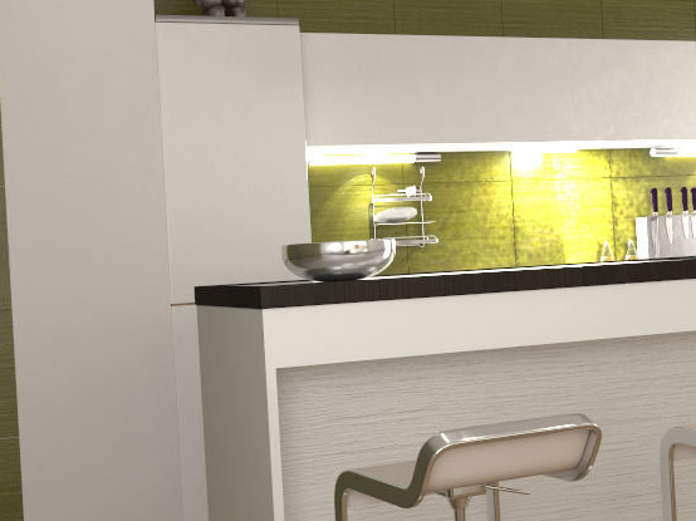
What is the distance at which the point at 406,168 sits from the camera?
187 inches

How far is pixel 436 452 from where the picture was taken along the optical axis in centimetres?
203

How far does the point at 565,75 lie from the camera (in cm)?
466

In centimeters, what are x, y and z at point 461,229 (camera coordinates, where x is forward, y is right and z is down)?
(484, 49, -14)

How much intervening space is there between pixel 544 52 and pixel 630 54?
16.6 inches

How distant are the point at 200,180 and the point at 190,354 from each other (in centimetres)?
62

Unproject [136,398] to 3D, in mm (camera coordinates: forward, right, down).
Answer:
(3843, -732, 478)

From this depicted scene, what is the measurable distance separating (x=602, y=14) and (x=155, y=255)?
2.49m

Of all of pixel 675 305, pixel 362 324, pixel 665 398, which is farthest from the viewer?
pixel 665 398

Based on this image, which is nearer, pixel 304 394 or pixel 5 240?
pixel 304 394

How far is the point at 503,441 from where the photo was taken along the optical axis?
6.99 feet

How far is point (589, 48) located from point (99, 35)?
207cm

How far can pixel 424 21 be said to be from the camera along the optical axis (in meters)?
4.80

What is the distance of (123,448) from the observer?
3822 millimetres

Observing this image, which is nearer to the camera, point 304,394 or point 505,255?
point 304,394

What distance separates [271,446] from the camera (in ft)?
8.58

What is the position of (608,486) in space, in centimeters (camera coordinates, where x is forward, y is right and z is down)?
(319, 74, 65)

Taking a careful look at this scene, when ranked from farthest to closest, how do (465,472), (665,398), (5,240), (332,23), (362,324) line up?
(332,23), (5,240), (665,398), (362,324), (465,472)

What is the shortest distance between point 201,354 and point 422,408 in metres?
0.67

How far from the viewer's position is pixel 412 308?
2.75 m

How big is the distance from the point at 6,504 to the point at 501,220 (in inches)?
94.6

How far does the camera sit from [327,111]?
4.27m

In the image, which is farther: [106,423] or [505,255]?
[505,255]
